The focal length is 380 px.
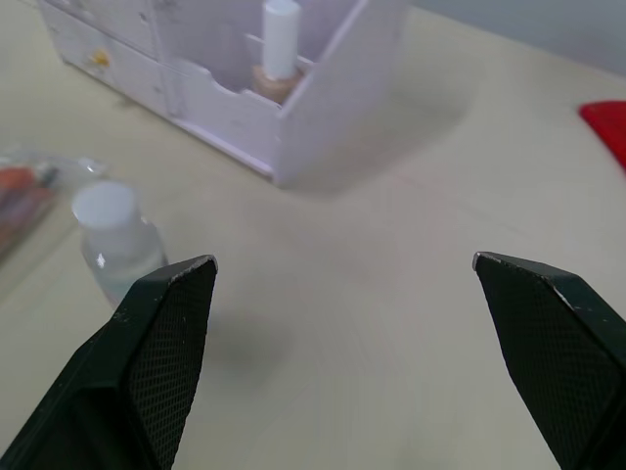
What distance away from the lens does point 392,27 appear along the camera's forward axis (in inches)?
12.82

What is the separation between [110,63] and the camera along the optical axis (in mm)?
324

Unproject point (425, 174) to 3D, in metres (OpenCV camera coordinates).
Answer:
(0.096, -0.046, 0.330)

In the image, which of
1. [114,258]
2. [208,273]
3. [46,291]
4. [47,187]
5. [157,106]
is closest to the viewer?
[208,273]

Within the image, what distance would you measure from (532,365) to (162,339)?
0.233 ft

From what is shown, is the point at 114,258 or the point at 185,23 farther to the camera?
the point at 185,23

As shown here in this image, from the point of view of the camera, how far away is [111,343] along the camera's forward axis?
6.0 centimetres

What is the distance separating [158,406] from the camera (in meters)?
0.07

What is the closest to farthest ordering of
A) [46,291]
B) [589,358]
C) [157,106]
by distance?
[589,358] → [46,291] → [157,106]

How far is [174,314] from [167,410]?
0.055ft

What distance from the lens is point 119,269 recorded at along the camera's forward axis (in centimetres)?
15.5

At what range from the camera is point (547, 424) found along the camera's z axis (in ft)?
0.24

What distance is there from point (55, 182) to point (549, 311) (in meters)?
0.31

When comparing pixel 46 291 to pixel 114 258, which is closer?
pixel 114 258

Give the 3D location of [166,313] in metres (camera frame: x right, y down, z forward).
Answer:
(-0.026, 0.015, 0.069)

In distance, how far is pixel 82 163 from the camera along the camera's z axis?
291mm

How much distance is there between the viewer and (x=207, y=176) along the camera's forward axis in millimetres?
299

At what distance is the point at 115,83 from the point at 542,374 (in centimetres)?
37.8

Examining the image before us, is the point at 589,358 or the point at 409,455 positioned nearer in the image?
the point at 589,358

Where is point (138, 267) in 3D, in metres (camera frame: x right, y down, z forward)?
(-0.072, 0.016, 0.158)

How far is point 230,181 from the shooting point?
0.979 ft

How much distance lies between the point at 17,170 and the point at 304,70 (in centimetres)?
21.4
